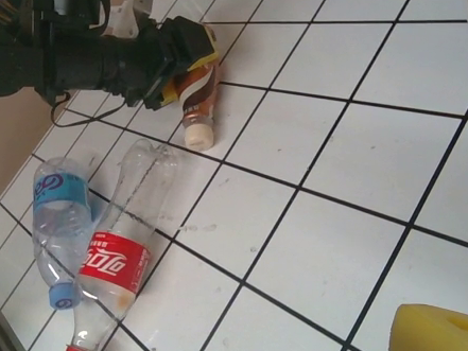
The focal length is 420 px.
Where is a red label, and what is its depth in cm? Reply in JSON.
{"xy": [116, 260], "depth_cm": 40.1}
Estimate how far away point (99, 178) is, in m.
0.579
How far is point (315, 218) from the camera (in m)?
0.358
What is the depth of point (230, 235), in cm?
40.1
